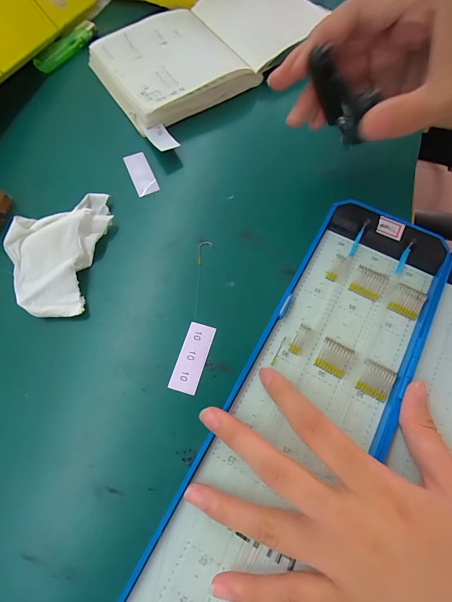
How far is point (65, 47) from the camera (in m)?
0.301
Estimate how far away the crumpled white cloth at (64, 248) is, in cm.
21.9
